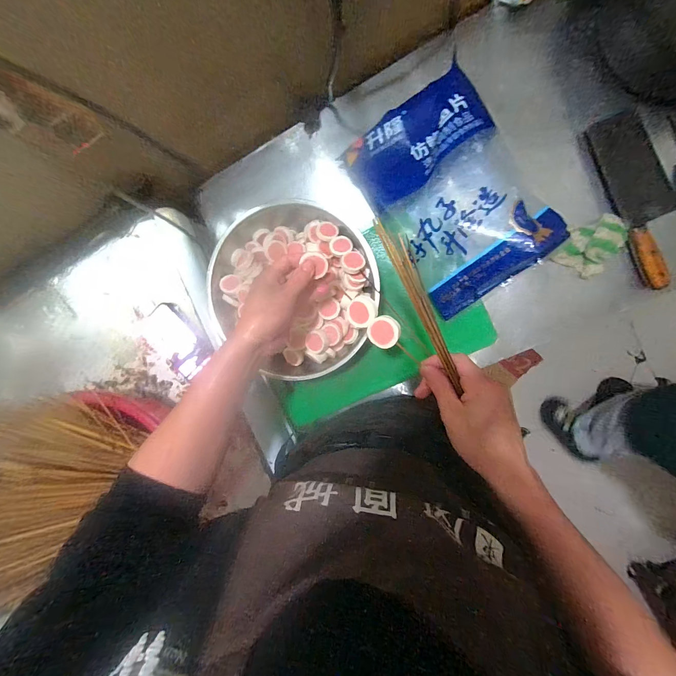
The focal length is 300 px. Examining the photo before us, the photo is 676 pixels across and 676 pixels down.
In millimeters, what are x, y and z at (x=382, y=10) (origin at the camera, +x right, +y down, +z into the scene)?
(75, -550, 509)

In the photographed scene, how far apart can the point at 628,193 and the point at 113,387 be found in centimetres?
108.5

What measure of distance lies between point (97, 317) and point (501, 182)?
0.809 m

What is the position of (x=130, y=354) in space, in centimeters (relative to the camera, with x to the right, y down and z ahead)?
(-44.6, 3.6, 64.6)

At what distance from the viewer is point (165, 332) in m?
0.616

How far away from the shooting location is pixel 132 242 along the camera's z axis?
0.612 meters

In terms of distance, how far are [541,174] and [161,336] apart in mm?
808

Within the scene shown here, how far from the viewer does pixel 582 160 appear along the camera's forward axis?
551mm

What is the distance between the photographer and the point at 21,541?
52.7 cm

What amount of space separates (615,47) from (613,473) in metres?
1.465

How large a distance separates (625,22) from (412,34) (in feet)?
1.079

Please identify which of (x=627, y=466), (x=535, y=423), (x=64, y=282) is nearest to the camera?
(x=64, y=282)

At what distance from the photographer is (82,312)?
2.135 feet

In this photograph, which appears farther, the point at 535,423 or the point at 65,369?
the point at 535,423

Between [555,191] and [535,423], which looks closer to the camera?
[555,191]

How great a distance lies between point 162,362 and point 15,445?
0.274 meters

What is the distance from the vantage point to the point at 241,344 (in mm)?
372

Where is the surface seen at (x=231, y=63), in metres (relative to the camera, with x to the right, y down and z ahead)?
(-0.188, -0.483, 0.532)

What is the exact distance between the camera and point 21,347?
27.78 inches

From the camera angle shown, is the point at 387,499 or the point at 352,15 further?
the point at 352,15

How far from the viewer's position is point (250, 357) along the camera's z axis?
38.3cm

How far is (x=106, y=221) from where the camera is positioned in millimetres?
648

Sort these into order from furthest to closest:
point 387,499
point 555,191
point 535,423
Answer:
point 535,423
point 555,191
point 387,499
